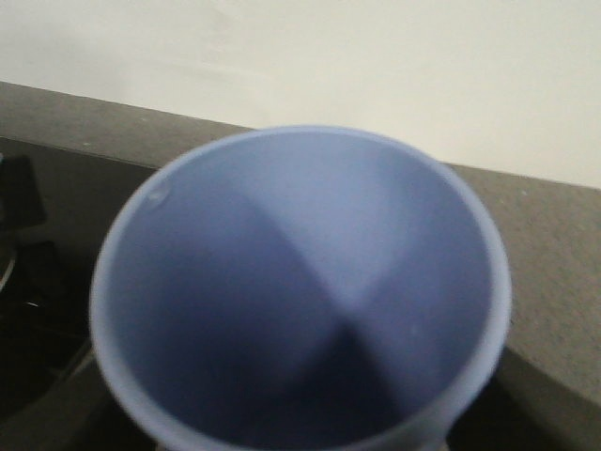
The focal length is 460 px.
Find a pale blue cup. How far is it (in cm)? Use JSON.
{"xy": [301, 290], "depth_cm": 15.5}
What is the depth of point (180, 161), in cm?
11.8
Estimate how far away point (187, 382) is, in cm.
11.5
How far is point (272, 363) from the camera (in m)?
0.15
